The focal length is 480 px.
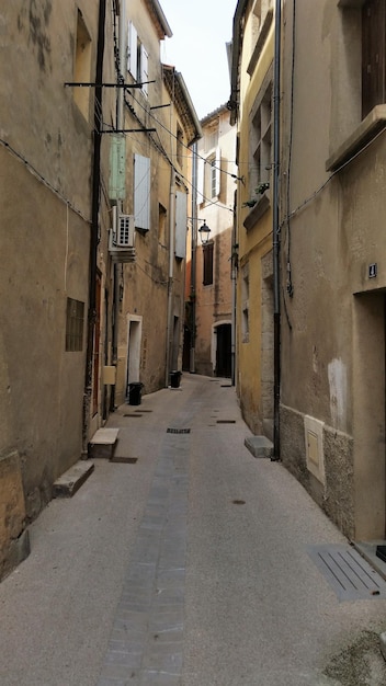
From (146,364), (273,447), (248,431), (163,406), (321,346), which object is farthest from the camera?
(146,364)

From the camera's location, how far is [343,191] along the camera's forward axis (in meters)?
4.39

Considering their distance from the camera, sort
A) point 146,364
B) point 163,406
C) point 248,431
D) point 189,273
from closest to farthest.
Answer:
point 248,431 → point 163,406 → point 146,364 → point 189,273

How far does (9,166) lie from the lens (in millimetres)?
3824

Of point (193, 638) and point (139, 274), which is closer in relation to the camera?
point (193, 638)

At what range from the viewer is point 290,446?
6.24 meters

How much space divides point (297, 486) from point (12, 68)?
509 cm

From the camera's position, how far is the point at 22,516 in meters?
3.65

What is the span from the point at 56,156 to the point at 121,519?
3773 millimetres

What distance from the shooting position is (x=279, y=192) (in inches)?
275

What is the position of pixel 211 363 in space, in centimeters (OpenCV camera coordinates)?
(91, 102, 2416)

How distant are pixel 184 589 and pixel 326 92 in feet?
15.6

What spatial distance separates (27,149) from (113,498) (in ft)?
11.8

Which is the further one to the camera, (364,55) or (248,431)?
(248,431)

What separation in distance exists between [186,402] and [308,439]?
8498mm

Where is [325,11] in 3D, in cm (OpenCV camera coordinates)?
(135, -340, 494)

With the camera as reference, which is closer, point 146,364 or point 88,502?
point 88,502

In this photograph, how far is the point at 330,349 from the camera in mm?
4688

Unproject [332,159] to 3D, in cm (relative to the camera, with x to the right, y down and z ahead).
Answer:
(128, -168, 440)

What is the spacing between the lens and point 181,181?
2019 cm

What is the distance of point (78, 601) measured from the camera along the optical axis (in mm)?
3164

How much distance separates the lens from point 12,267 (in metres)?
3.93

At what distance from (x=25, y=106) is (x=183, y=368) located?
23.4 m
